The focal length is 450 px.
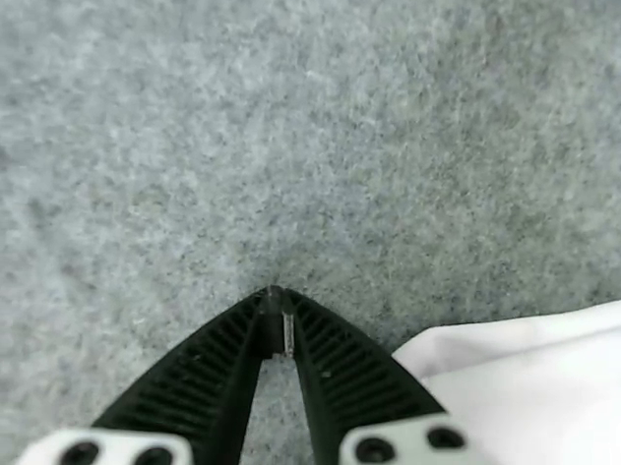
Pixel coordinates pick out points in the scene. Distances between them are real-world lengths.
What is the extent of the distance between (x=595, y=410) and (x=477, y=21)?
0.115 m

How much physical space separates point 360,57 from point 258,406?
0.094 metres

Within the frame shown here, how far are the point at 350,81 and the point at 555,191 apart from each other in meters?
0.064

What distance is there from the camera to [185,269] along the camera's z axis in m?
0.113

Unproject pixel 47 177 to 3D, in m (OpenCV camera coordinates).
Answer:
(-0.063, -0.013, 0.106)

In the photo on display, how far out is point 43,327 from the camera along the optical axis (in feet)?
0.363

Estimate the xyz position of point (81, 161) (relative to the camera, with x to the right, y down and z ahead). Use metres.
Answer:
(-0.055, -0.017, 0.106)

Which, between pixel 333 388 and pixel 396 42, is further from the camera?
pixel 396 42

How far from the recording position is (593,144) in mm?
123

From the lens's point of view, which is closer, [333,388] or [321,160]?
[333,388]

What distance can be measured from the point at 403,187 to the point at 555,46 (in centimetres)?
5.3

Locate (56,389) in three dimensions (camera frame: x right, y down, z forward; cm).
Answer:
(-6.4, 4.0, 11.3)

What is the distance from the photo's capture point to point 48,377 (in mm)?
112

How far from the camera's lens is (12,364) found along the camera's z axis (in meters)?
0.111

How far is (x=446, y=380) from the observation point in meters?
0.125

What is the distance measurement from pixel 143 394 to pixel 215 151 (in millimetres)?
57

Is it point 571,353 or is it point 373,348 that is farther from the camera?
point 571,353

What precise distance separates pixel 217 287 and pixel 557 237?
94mm

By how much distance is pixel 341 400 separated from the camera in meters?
0.085

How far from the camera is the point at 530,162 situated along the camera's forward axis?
0.122 m

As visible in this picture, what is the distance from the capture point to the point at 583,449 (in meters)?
0.135
